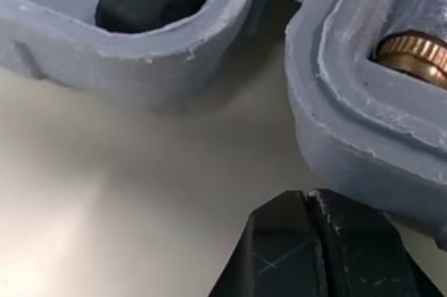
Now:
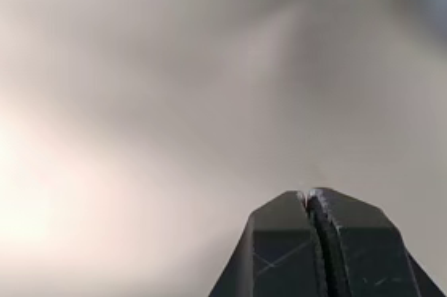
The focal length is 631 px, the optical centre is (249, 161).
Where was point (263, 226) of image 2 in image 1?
on the gripper
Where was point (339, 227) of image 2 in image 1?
on the gripper
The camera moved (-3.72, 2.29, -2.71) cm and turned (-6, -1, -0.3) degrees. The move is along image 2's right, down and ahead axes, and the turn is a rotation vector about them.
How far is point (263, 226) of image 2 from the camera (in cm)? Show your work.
In image 1: it moves with the camera, so can't triangulate
Depth by eye ≈ 7.7 cm
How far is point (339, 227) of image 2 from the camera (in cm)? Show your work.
In image 1: it moves with the camera, so can't triangulate
Depth by eye ≈ 7.5 cm
